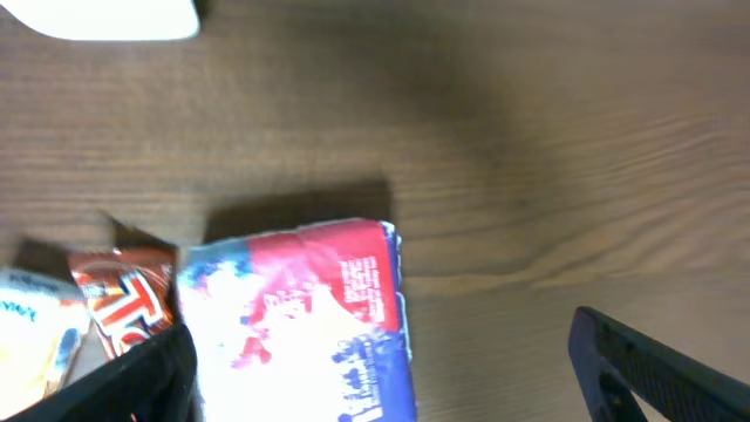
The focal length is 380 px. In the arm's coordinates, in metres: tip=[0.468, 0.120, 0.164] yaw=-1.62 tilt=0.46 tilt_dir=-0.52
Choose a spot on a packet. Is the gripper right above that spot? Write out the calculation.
Packet: at (45, 321)
Going straight down, the gripper lands at: (325, 270)
Error right in the image ~ -0.145 m
Error up in the image ~ -0.028 m
Image right, in the arm's axes = (cos(yaw), sin(yaw)) = (cos(-1.62), sin(-1.62)) = (-0.049, -0.999)
Image up, in the arm's axes = (-sin(yaw), cos(yaw)) = (0.999, -0.049)
Move = error right * image right + error up * image up = -0.145 * (-0.049, -0.999) + (-0.028) * (0.999, -0.049) = (-0.021, 0.146) m
Goal = tip + move = (0.468, 0.120) + (-0.021, 0.146) = (0.447, 0.266) m
Distance to move = sqrt((-0.021)**2 + 0.146**2) = 0.148 m
Lined up (within 0.02 m)? 0.148 >= 0.02, so no
